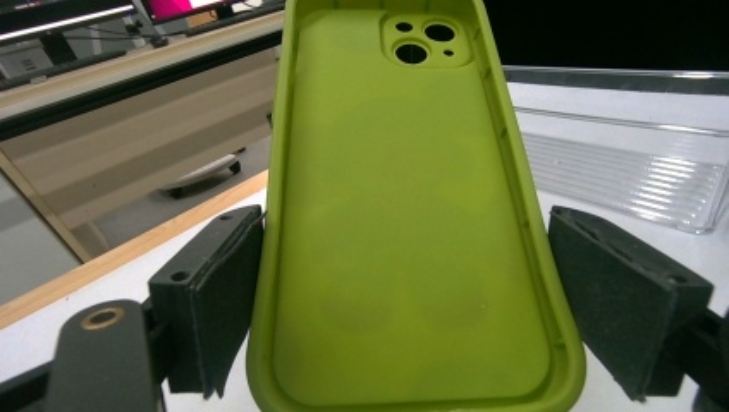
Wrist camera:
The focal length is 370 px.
> What's the depth of the case @ <413, 213> in this frame? Use a full sentence.
The range from the camera to the case @ <413, 213> is 9.9 cm.
> Determine whether pixel <525, 119> is positioned at a distance of less than 100 cm from the camera. Answer yes or no.
Yes
> Say which is more distant from the camera: pixel <437, 133> or pixel <136, 19>. Use a full sentence.
When pixel <437, 133> and pixel <136, 19> are compared by camera distance, the farther is pixel <136, 19>.
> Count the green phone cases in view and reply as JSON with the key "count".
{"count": 1}
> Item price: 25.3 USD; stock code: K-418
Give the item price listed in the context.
25.3 USD
> From the camera, how far is pixel <112, 114>? Tell me briefly.
Pixel <112, 114> sits 117.3 cm from the camera.
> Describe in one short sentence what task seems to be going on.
A gripper seems to be picking up or holding a green phone case.
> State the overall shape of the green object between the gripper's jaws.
Rectangle with rounded corners
